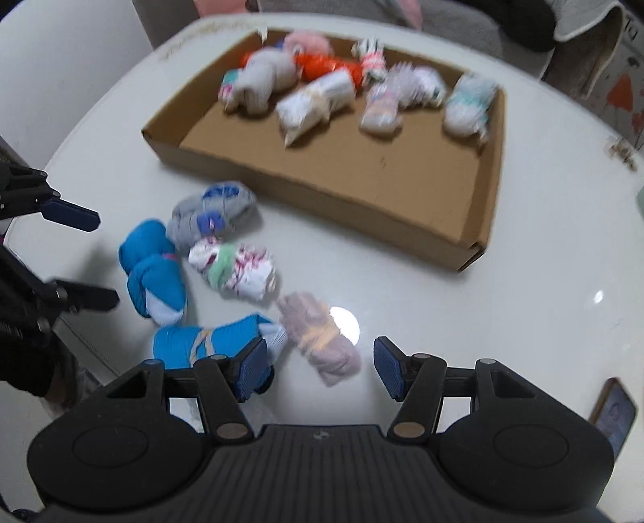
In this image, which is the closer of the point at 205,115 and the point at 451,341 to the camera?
the point at 451,341

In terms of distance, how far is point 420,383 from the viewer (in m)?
0.077

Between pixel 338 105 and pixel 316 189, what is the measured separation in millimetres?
119

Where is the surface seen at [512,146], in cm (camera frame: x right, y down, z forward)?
(18.9, -13.4, 23.9)

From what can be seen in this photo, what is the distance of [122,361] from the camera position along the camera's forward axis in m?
0.200

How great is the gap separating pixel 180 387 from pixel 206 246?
5.35 inches

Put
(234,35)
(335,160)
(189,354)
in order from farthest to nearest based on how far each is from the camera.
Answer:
(234,35) > (335,160) > (189,354)

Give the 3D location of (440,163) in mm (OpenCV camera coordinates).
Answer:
(98, -98, 230)

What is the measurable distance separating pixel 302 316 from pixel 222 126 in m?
0.214

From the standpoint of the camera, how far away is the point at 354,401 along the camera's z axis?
19.0 centimetres

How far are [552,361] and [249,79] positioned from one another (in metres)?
0.363

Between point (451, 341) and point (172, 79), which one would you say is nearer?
point (451, 341)

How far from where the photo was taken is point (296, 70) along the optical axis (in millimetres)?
258

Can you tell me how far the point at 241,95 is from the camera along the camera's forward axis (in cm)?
24.1

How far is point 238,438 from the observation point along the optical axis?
0.055m

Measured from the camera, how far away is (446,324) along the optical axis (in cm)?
19.6

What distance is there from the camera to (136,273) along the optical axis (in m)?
0.173

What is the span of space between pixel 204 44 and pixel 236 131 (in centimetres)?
27.0

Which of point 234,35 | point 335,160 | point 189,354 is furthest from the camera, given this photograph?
point 234,35

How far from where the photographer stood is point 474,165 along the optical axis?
0.228 meters

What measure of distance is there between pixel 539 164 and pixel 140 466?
0.351 meters

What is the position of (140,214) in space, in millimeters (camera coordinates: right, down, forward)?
(-181, -61, 242)
